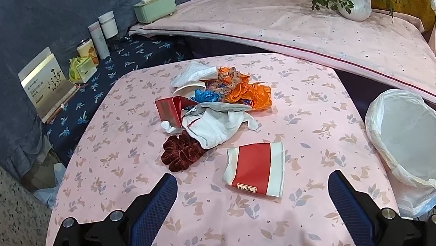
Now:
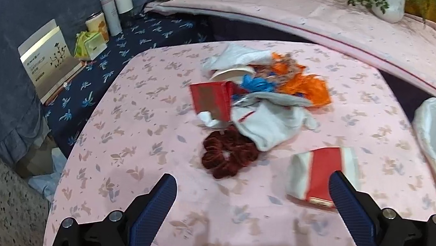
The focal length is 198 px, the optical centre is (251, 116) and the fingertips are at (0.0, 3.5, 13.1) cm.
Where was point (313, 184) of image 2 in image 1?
[239, 173]
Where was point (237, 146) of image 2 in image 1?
[187, 146]
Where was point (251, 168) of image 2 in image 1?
[200, 163]
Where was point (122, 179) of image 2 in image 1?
[108, 177]
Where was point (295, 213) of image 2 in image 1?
[231, 198]
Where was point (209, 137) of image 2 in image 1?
[167, 140]
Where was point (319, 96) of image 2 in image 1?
[261, 101]
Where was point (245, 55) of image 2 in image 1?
[196, 73]
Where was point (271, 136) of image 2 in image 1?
[213, 136]
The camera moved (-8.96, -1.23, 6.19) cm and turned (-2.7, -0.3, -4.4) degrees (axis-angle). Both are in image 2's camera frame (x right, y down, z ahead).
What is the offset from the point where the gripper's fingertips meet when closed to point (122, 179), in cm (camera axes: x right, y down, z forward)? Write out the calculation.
Match in image 1: (108, 177)
Lens distortion: too large to triangulate
Depth by eye ≈ 24.2 cm
Right of the camera ≈ -19.4 cm
Down from the camera ≈ 9.4 cm
Offset = (right, down, depth) − fingertips = (-19.4, 9.4, 24.2) − (0.0, 3.5, 13.1) = (-19.4, 5.9, 11.1) cm
If I closed now, would that point be between the fingertips? no
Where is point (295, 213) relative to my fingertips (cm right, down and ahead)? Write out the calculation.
Match in image 1: (231, 198)
Lens distortion: too large to triangulate
Depth by eye ≈ 21.6 cm
Right of the camera ≈ 5.4 cm
Down from the camera ≈ 11.7 cm
Offset = (right, down, depth) − fingertips = (5.4, 11.7, 21.6) − (0.0, 3.5, 13.1) = (5.4, 8.2, 8.5) cm
If I closed now, would that point be between the fingertips? no
